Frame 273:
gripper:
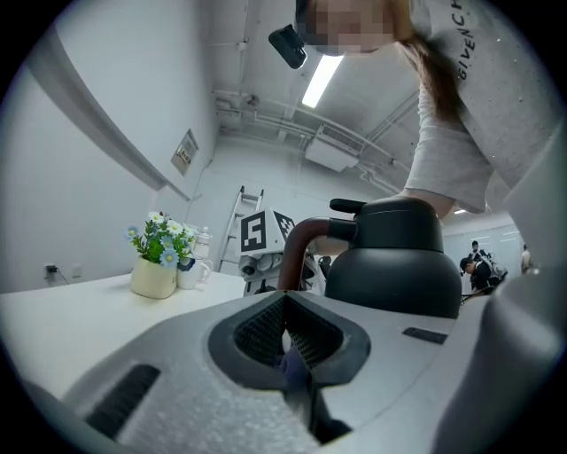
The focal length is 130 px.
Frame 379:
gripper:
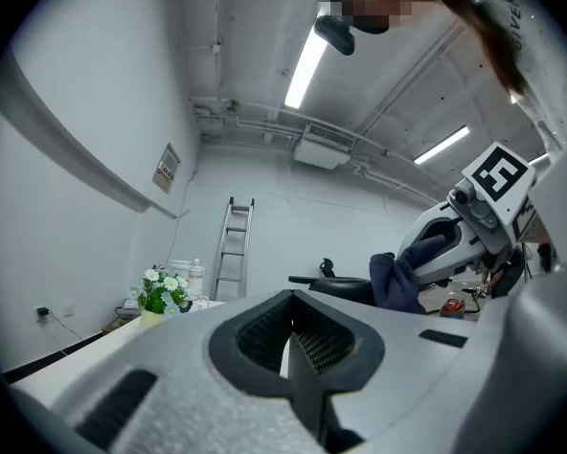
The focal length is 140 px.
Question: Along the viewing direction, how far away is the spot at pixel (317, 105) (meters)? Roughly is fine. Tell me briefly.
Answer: About 1.9 m from the camera.

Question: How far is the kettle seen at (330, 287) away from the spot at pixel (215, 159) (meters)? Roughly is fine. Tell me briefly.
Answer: Straight line: 3.0 m.

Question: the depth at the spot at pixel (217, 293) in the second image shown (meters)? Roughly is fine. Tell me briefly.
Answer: Estimated at 2.0 m.

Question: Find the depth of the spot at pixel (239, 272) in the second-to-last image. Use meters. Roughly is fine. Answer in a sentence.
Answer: The depth is 2.0 m.

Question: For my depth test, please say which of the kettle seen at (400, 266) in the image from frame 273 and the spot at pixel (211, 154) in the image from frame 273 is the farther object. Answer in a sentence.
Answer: I'd go with the spot at pixel (211, 154) in the image from frame 273.

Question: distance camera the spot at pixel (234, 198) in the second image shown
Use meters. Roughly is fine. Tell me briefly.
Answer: About 2.4 m.

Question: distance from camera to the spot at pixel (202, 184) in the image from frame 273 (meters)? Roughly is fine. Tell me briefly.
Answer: Depth: 2.1 m.

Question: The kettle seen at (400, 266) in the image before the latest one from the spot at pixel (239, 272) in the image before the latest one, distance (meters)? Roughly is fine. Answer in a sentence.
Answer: I get 2.2 m.

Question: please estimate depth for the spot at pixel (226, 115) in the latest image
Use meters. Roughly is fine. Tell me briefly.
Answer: Estimated at 1.9 m.

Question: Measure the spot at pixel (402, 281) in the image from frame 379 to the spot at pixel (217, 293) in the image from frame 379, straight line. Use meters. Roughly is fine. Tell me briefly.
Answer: Looks like 2.3 m.

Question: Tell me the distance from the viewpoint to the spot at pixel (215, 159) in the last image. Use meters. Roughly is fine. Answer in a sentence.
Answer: The camera is 2.4 m from the spot at pixel (215, 159) in the last image.

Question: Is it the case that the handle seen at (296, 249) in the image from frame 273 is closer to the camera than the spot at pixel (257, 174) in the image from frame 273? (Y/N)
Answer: Y

